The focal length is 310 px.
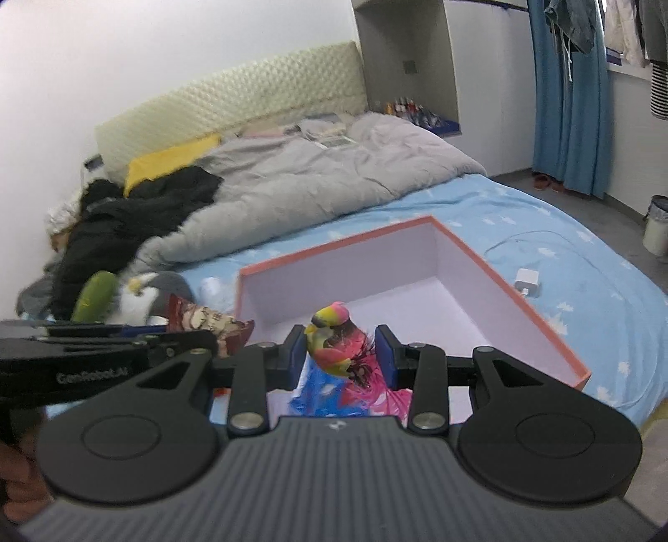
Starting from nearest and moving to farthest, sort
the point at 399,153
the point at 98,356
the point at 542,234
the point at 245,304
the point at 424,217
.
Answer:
the point at 98,356 → the point at 245,304 → the point at 424,217 → the point at 542,234 → the point at 399,153

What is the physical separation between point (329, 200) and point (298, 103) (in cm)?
132.7

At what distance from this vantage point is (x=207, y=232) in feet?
2.20

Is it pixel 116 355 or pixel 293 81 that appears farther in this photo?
pixel 293 81

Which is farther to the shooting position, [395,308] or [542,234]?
[542,234]

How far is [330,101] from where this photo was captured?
176.5 centimetres

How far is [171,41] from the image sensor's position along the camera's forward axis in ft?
4.57

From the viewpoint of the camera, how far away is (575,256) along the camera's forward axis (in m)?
0.47

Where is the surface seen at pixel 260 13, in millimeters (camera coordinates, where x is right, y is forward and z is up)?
(-494, 1453, 1536)

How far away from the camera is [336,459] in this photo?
4.6 cm

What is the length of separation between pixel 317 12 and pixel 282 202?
1.67 metres

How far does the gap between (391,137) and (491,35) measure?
121.1 cm

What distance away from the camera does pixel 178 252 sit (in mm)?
654

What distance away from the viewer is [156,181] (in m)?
0.99

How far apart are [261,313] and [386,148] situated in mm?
758

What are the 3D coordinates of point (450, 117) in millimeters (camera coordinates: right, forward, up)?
(685, 1692, 863)

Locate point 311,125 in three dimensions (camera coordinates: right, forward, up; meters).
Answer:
(-0.122, 1.275, 0.579)

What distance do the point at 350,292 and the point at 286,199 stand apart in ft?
1.02

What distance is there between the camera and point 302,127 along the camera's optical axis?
1303mm

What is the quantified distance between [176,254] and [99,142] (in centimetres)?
165.9

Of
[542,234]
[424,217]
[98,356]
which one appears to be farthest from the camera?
[542,234]

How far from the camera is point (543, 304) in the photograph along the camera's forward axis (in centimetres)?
40.1

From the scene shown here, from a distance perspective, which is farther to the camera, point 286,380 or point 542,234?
point 542,234
